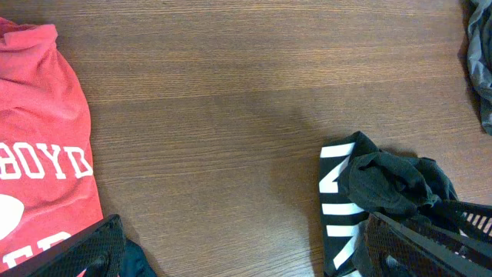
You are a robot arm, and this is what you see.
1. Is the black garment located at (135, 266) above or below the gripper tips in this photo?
Below.
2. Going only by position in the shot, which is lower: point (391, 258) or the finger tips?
Point (391, 258).
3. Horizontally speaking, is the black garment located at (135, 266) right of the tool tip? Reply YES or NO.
NO.
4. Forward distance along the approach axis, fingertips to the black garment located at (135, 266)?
0.133 m.
